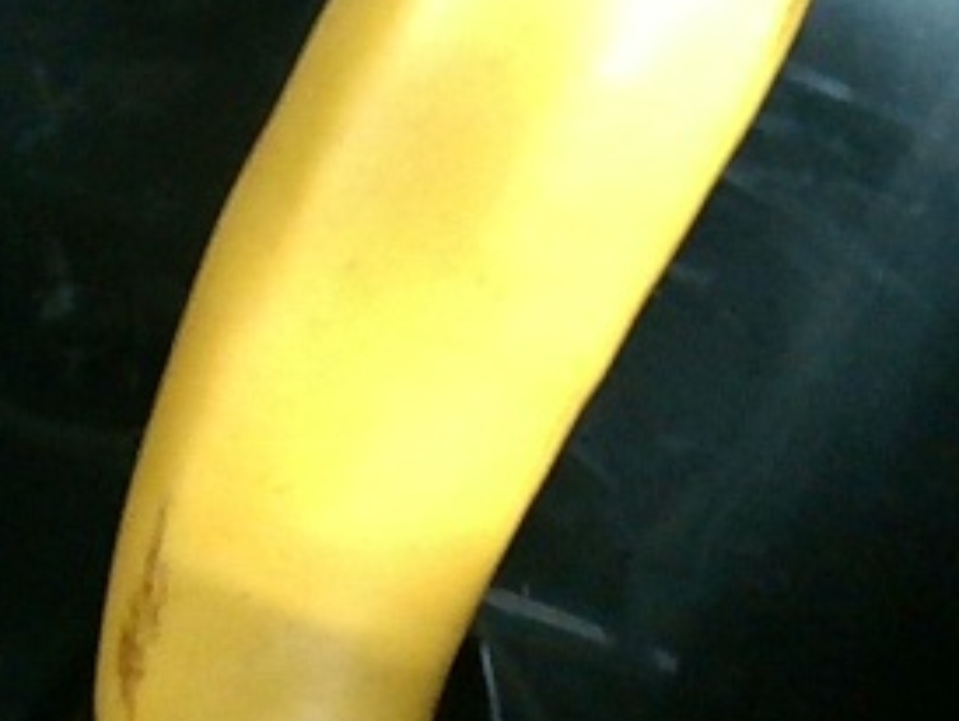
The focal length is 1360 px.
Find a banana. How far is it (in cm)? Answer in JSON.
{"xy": [530, 82], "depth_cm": 10.8}
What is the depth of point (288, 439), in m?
0.118
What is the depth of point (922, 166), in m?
0.161
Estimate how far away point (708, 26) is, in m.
0.109
